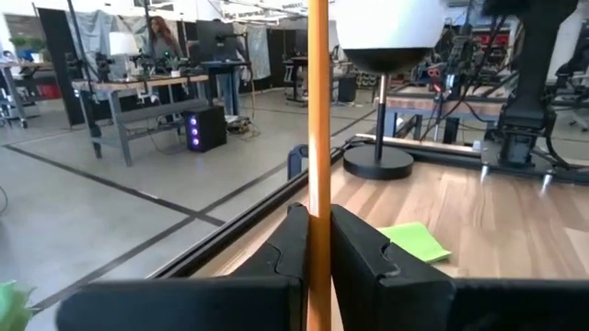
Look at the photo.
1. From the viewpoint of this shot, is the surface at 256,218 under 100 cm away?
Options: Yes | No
Yes
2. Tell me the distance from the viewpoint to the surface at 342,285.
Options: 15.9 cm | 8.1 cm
8.1 cm
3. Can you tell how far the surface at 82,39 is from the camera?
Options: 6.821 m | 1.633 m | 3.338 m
3.338 m
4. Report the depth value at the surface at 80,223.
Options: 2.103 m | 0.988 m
2.103 m
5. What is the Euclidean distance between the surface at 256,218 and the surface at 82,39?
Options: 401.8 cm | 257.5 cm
401.8 cm
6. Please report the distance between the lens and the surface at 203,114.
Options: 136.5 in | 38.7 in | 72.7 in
136.5 in
